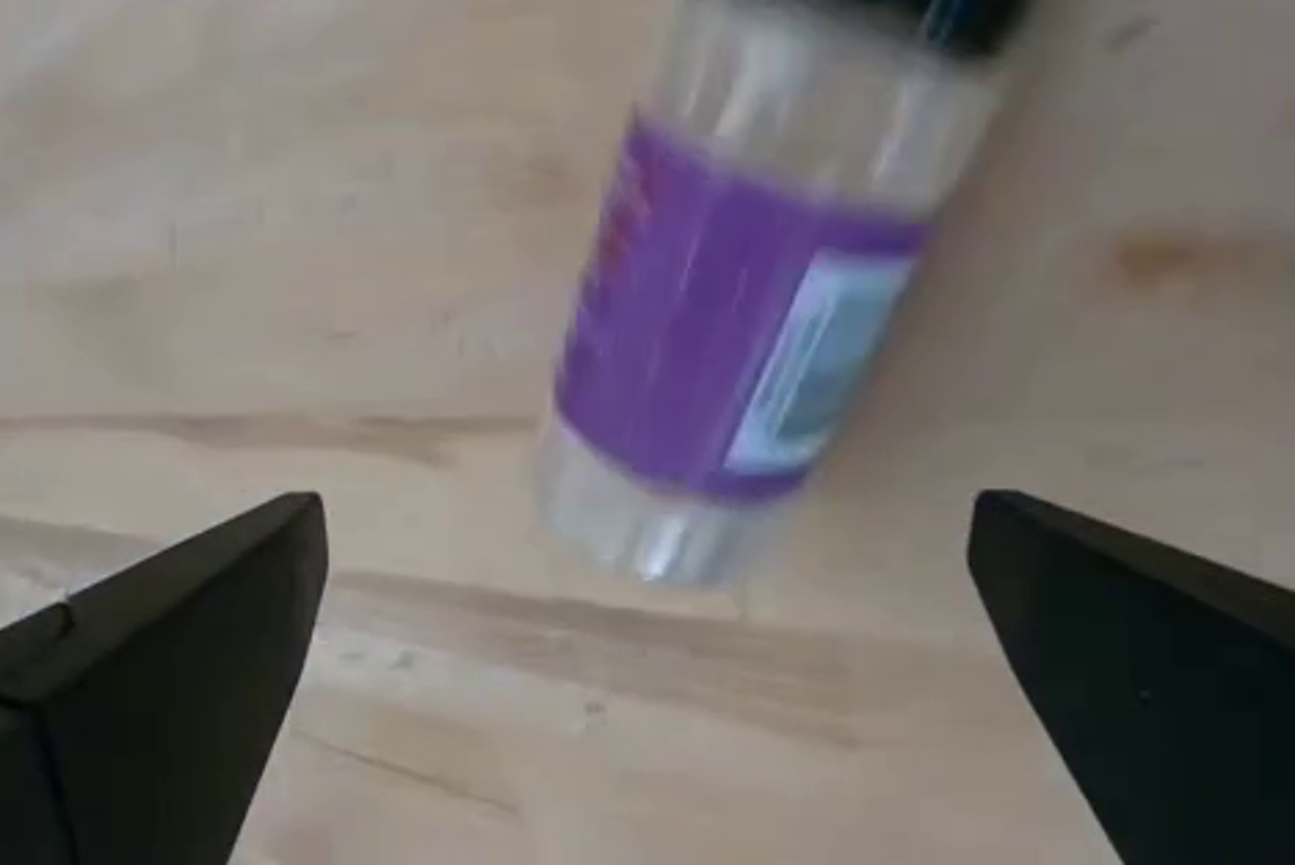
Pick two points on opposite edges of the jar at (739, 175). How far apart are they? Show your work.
Real span ≈ 4.3 cm
Edge pixels: (627, 130), (924, 250)
Span in pixels = √((924 − 627)² + (250 − 130)²) = 320 px
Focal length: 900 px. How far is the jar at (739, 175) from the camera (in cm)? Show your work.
Depth = focal length × real span ÷ span in pixels = 900 × 4.3 ÷ 320 = 12.1 cm
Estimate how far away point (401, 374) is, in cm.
22.6
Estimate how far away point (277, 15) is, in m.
0.208
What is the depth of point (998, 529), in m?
0.102
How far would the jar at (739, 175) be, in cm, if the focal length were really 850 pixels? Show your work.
Depth = focal length × real span ÷ span in pixels = 850 × 4.3 ÷ 320 = 11.4 cm
